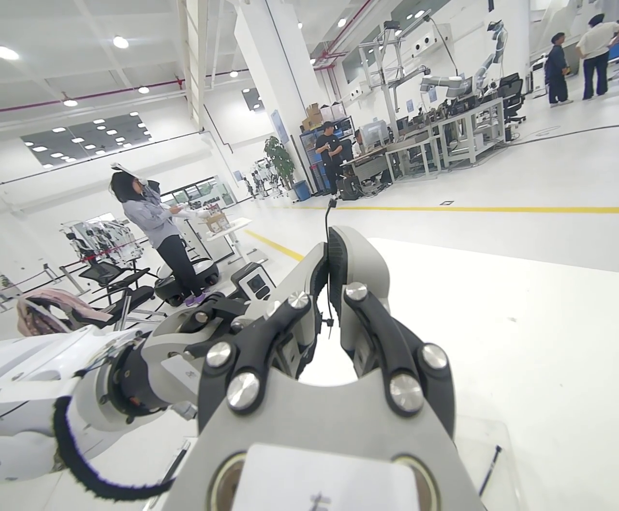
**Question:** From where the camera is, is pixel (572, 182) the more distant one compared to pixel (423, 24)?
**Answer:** no

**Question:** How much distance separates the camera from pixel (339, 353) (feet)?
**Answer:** about 1.4 ft

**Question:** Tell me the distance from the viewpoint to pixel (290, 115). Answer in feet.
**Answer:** about 15.6 ft

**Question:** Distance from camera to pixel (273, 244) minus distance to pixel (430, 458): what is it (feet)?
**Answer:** about 11.0 ft

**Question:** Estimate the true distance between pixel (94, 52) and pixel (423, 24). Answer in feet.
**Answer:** about 21.7 ft

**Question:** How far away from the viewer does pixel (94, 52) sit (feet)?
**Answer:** about 14.2 ft

